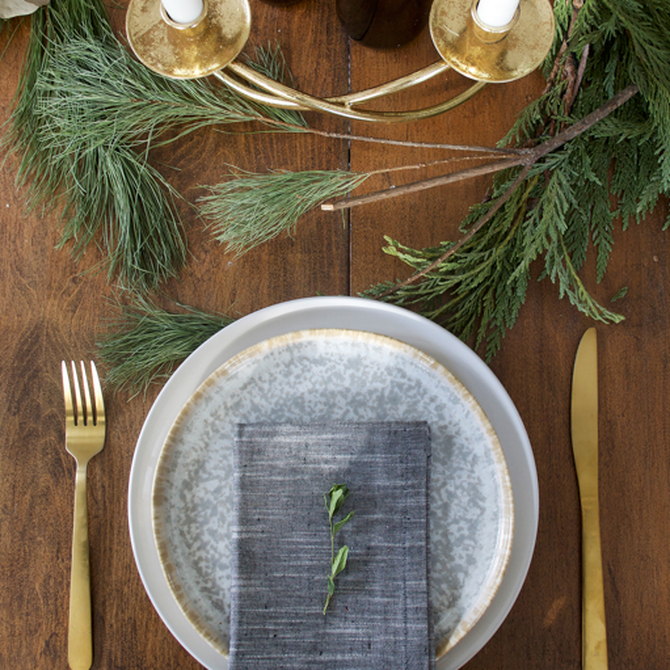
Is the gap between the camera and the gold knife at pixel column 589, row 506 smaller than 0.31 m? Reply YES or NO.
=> NO.
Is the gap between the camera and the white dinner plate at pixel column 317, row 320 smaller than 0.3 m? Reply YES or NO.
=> NO.
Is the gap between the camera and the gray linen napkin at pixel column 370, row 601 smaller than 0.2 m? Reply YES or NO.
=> NO.
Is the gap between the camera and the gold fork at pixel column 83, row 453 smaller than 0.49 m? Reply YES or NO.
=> NO.
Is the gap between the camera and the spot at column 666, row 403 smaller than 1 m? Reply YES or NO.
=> YES.
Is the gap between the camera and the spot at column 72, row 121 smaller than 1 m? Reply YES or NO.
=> YES.
